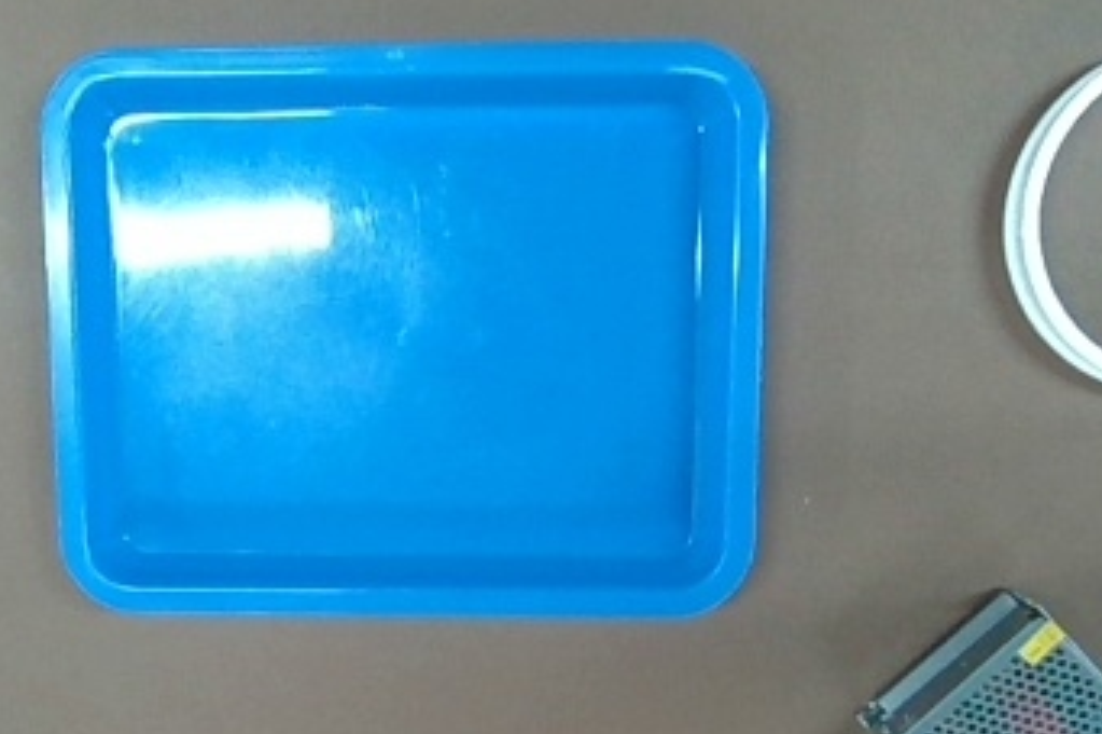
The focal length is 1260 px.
Range to the blue tray in centimetres?
Around 61.0 centimeters.

I'd like to know the width of the blue tray. Answer in centimetres.
Around 33.6 centimeters.

